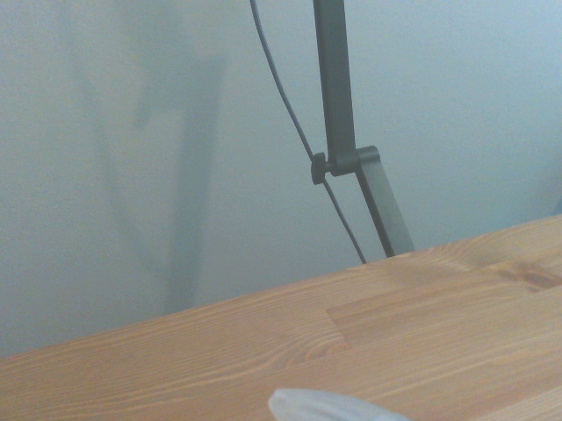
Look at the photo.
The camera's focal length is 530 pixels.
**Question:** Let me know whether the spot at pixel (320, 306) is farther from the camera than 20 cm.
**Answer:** Yes.

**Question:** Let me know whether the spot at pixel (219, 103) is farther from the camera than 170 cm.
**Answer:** No.

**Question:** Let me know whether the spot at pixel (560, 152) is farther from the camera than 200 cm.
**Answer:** No.

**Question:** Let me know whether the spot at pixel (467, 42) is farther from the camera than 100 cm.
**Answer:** No.

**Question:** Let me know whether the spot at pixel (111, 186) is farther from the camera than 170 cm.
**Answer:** No.

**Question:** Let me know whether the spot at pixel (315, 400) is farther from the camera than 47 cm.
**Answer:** No.

